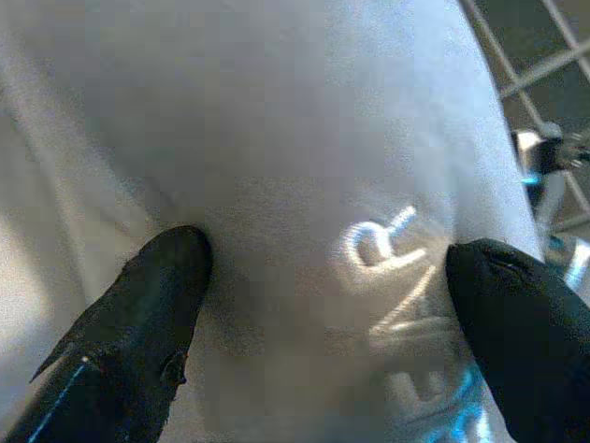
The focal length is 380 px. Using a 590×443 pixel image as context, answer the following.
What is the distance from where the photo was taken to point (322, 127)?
0.289ft

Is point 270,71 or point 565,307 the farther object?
point 270,71

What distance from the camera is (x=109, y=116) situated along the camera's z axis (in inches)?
3.51

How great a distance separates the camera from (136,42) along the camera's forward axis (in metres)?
0.08

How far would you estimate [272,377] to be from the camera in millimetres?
95

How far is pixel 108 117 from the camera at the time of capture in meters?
0.09

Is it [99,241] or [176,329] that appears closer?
[176,329]

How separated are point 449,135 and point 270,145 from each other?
4.8 cm

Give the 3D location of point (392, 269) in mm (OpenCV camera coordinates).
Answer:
(23, 12, 91)

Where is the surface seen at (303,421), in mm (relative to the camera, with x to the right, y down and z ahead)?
(2, 49, 94)

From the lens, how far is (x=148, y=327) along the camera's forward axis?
0.216 feet

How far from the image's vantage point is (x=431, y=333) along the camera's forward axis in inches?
3.58

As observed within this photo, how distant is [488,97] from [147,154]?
9.4 cm

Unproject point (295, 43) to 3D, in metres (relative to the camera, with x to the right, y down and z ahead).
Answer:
(0.000, -0.040, 0.086)

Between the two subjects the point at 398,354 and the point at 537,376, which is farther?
the point at 398,354

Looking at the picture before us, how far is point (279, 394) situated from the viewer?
9.5cm

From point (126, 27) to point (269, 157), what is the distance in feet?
0.14

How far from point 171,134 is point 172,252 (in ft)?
0.09

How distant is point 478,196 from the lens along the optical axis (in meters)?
0.10

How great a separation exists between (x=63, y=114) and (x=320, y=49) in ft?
0.21

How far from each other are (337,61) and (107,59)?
5.2cm
